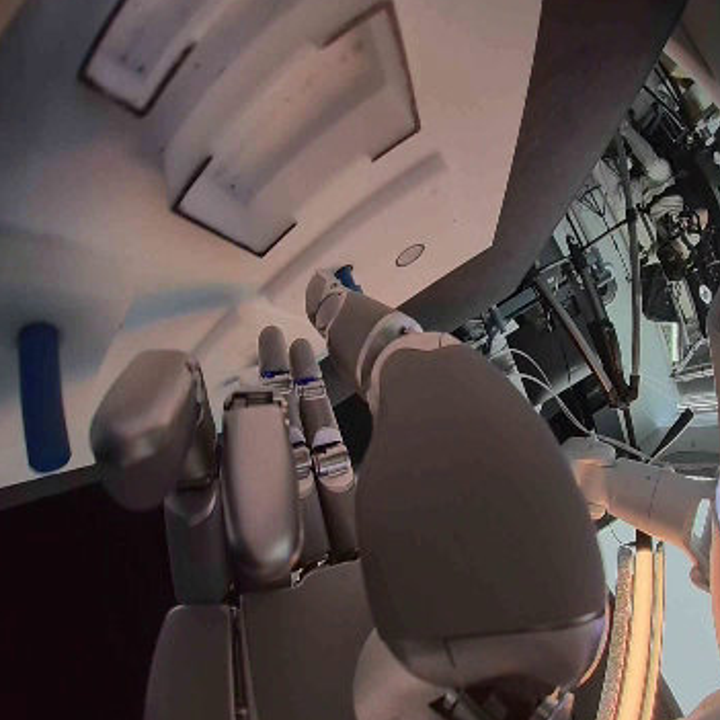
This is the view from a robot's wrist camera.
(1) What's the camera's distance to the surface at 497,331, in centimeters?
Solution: about 125.5 cm
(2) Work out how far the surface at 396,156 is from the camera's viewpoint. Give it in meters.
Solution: about 0.112 m
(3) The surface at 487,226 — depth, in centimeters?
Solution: about 22.0 cm
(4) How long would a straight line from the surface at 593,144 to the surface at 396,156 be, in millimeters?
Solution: about 197 mm
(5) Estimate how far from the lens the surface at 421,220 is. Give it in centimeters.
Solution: about 15.9 cm
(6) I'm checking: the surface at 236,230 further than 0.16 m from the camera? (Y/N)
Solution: N
